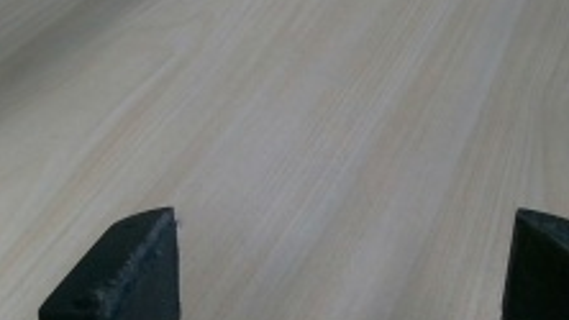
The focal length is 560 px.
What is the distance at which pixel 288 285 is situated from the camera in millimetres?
163

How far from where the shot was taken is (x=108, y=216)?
180 mm

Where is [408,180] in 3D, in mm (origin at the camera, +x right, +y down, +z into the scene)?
(43, 7, 191)

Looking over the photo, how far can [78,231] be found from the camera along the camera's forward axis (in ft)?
0.578

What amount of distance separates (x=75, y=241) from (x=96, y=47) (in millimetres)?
101

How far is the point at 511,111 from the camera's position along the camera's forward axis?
0.216m

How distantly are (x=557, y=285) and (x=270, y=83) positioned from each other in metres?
0.158

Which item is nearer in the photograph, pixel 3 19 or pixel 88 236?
pixel 88 236

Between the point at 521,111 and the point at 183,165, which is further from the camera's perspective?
the point at 521,111

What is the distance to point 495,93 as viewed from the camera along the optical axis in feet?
0.732

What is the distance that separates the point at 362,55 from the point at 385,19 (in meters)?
0.029

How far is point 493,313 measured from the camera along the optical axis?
157mm

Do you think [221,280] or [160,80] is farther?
[160,80]

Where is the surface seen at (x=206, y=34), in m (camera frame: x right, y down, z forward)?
(-0.034, -0.054, 0.248)

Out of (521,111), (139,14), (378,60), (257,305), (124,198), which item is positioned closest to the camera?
(257,305)

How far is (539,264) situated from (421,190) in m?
0.099

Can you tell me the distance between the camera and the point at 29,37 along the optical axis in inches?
9.69

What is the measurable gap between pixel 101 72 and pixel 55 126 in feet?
0.109

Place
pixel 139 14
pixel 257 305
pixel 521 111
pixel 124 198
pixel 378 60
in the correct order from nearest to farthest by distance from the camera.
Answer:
pixel 257 305 → pixel 124 198 → pixel 521 111 → pixel 378 60 → pixel 139 14

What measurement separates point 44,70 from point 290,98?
0.101 m

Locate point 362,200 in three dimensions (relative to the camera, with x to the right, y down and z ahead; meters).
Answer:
(0.026, 0.014, 0.185)

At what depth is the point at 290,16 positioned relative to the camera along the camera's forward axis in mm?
257

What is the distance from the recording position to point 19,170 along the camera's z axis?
194 millimetres
